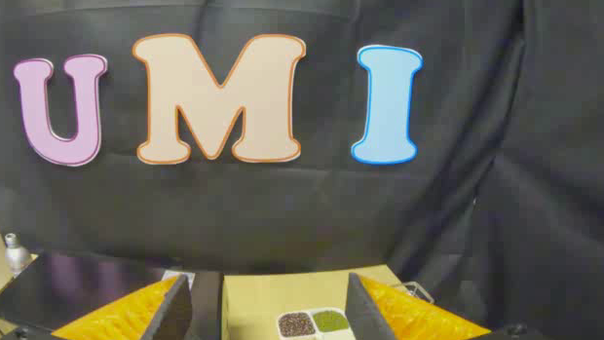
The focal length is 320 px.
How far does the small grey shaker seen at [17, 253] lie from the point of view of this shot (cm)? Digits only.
42.4
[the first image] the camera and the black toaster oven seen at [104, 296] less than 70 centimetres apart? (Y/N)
Y
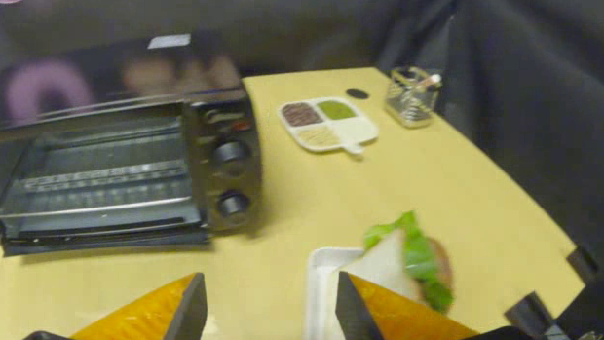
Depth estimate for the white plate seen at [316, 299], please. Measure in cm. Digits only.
28.9
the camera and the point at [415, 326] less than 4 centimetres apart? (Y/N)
N
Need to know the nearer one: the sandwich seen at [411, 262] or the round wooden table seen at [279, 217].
sandwich
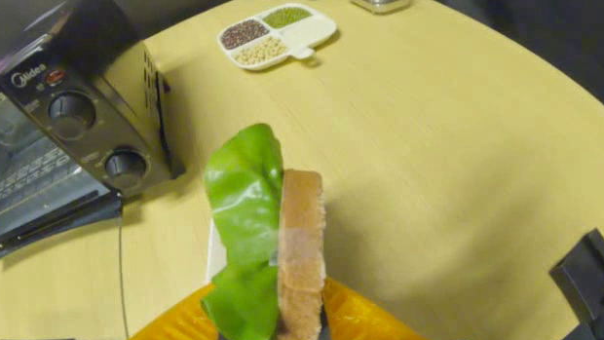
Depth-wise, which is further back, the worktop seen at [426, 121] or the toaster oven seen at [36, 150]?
toaster oven
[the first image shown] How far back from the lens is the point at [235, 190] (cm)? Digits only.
69.6
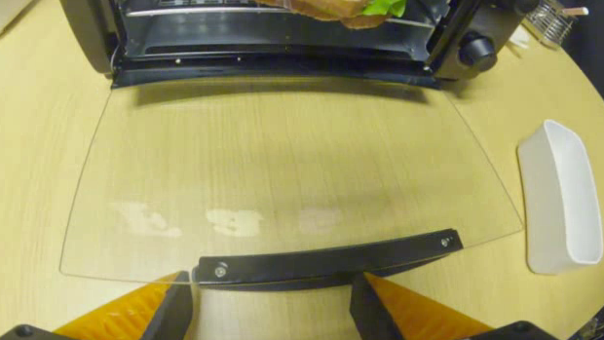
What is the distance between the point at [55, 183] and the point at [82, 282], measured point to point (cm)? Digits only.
8.2
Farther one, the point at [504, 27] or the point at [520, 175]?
point at [520, 175]
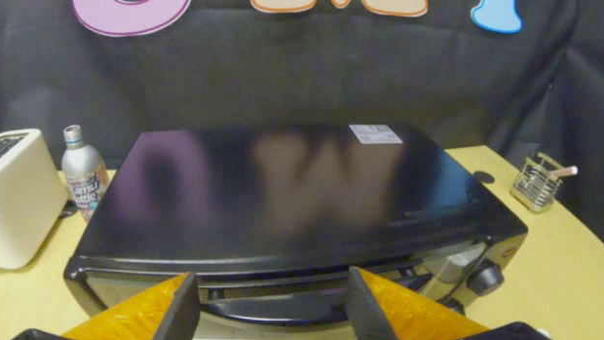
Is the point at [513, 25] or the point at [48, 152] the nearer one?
point at [48, 152]
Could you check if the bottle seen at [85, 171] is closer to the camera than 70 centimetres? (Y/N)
Y
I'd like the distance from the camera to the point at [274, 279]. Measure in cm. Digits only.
16.7
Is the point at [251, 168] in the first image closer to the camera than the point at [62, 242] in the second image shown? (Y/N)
N
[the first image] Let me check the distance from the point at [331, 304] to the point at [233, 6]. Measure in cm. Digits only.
77.9
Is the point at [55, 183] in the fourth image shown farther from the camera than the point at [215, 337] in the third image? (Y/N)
Y
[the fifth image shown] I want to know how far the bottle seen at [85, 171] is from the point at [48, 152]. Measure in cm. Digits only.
13.2
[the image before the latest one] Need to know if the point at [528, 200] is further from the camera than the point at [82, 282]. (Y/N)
Y
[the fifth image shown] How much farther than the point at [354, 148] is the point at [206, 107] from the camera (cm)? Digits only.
29.1
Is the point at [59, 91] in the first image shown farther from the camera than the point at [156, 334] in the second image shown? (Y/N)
Y
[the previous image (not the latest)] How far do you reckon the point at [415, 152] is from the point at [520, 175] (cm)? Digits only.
11.4
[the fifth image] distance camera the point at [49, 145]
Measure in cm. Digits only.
56.9
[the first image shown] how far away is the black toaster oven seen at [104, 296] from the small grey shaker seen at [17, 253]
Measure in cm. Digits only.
28.5
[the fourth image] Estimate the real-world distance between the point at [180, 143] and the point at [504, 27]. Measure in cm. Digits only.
27.8
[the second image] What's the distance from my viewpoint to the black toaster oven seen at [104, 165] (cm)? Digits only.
37.5
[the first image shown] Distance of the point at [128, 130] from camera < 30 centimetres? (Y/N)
N
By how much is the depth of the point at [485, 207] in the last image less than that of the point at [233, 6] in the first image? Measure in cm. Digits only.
34.9
